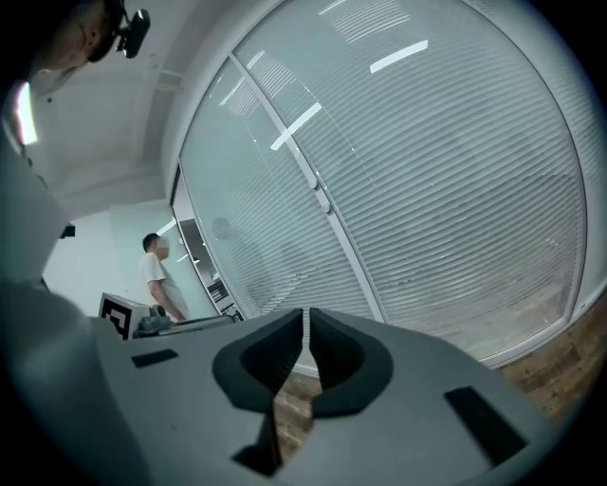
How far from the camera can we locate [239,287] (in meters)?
1.176

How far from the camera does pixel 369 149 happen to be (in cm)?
42.1

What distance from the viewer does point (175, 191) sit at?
66.98 inches

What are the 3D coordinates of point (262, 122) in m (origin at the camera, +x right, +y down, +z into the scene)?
(-0.217, -0.620, 0.607)

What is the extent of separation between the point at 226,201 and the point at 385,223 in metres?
0.987

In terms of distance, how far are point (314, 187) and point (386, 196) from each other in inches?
10.90

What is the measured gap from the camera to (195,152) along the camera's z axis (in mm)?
1021

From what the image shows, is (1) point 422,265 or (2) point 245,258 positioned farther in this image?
(2) point 245,258

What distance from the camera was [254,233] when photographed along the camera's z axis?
0.855 m

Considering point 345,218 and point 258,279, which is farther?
point 258,279

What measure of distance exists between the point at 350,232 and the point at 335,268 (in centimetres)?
18.7

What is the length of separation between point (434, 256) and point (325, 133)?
0.606m

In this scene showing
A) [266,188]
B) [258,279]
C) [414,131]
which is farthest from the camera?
[258,279]

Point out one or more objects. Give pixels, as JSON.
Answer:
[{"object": "blinds", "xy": [446, 189]}]

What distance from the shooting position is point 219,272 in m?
1.323

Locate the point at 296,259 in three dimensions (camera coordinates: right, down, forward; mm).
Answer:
(-39, 94, 738)

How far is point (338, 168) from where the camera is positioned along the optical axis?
1.629 ft

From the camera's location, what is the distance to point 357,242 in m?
0.537
